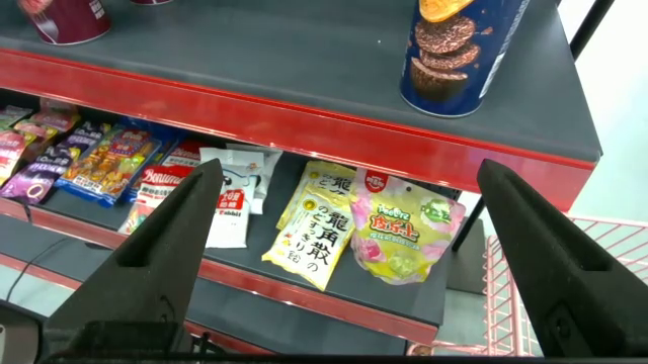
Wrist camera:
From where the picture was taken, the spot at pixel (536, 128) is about 25.6 cm away.
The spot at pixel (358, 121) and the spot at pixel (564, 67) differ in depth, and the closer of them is the spot at pixel (358, 121).
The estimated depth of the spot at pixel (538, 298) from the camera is 8.7 cm.
